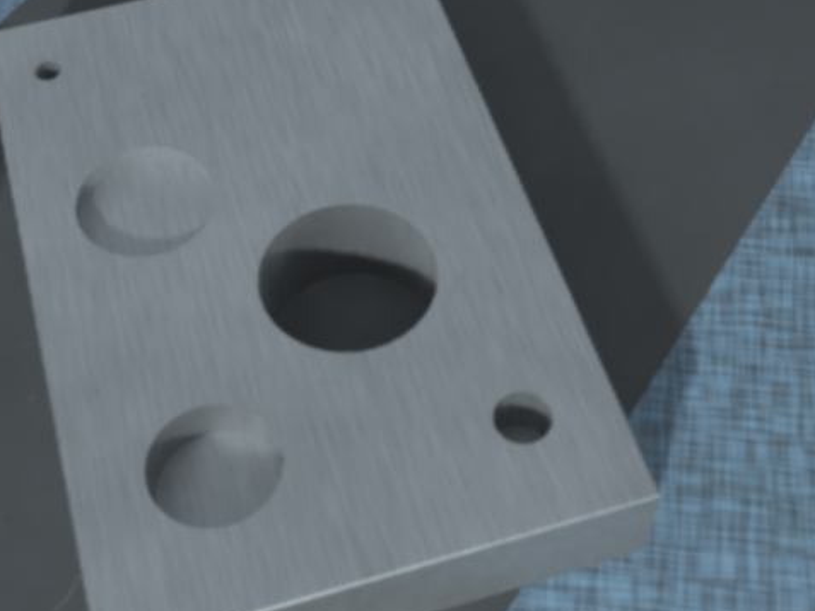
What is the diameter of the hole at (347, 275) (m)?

About 0.041 m

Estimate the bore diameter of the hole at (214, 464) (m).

About 0.029 m

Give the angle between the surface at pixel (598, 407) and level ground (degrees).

About 0°

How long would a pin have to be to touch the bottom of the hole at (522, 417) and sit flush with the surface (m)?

About 0.015 m

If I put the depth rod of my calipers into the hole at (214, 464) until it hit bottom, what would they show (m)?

About 0.012 m

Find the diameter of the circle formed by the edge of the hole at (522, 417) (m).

About 0.013 m

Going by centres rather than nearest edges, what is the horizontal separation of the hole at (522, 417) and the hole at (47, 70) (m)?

About 0.153 m

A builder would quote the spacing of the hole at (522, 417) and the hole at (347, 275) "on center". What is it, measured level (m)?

About 0.053 m

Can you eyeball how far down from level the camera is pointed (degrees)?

About 56°

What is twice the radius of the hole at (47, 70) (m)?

About 0.007 m

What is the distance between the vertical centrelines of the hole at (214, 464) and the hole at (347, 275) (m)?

About 0.054 m

